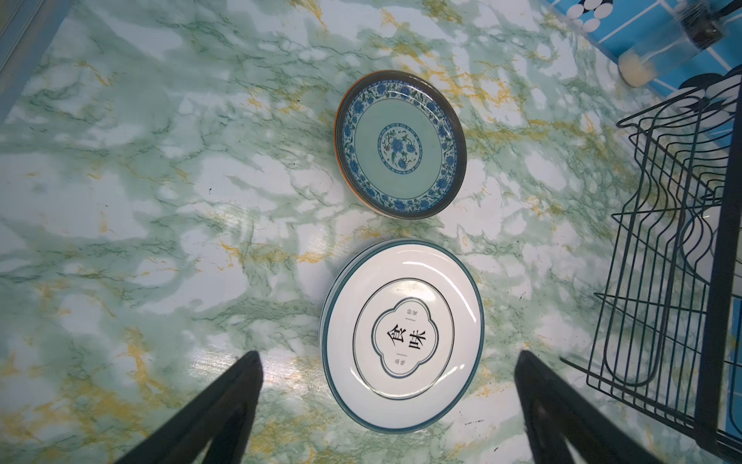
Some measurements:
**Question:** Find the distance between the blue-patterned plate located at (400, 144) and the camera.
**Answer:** about 28.9 centimetres

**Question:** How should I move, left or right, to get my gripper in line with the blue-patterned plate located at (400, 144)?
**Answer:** right

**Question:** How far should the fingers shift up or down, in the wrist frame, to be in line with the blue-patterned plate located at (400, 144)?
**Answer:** up by 2.7 centimetres

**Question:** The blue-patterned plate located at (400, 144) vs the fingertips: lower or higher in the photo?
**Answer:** higher

